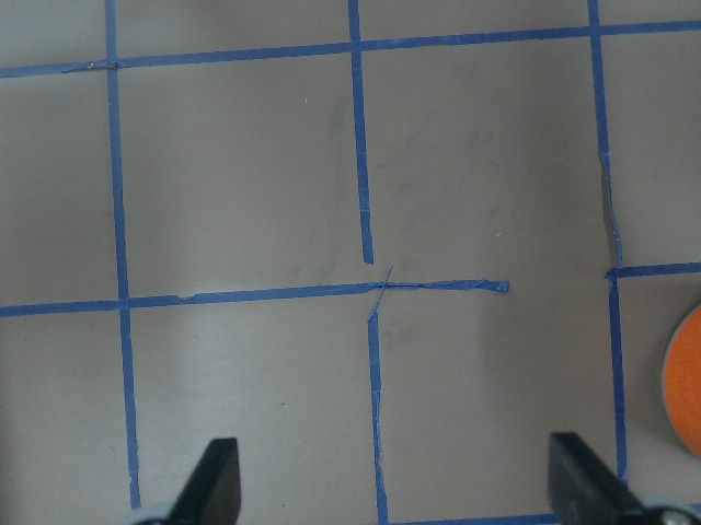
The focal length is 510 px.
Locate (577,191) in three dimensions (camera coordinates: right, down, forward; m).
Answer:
(0.221, -0.070, 0.501)

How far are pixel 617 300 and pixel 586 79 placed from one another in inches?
8.67

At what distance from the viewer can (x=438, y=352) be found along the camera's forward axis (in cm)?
50.4

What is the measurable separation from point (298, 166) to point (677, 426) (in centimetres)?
44.3

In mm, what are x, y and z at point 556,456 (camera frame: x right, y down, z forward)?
(56, 53, 139)

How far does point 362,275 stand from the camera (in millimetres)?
504

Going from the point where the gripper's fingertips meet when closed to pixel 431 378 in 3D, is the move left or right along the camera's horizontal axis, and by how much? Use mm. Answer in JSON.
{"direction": "right", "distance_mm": 66}

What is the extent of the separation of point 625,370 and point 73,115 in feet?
1.980

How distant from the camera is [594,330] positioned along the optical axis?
19.75 inches

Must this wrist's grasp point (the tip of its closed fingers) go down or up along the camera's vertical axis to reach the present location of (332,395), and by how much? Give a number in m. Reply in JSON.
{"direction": "down", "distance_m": 0.074}

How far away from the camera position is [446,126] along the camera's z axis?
1.648 feet

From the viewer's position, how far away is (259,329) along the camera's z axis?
50.6 centimetres

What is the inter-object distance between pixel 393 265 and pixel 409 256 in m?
0.017

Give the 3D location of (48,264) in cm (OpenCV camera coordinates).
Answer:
(-30.4, 0.2, 50.8)

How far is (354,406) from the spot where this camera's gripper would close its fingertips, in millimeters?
356

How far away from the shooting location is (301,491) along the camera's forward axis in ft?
1.662

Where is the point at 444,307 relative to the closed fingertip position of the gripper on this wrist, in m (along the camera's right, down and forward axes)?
(0.078, -0.013, 0.343)

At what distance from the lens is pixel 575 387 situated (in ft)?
1.647

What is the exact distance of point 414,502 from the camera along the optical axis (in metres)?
0.505

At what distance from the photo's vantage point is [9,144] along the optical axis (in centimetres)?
50.7

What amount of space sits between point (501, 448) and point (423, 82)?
0.370 meters

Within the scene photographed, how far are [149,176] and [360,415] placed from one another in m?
0.317
